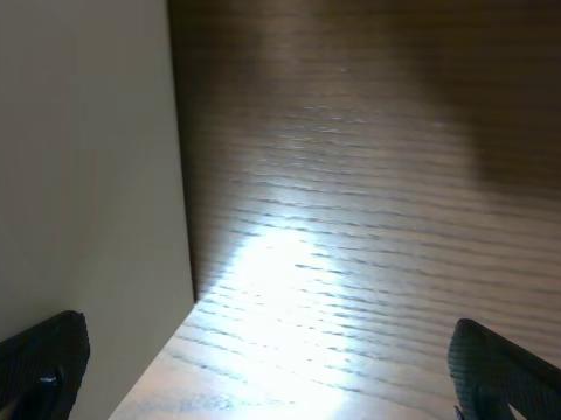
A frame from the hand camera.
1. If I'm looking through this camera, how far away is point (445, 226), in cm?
14.2
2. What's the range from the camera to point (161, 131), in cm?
13.8
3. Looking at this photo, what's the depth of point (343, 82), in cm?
13.4
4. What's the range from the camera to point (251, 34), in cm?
13.5
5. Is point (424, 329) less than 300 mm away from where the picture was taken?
yes
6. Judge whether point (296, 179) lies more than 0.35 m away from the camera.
no
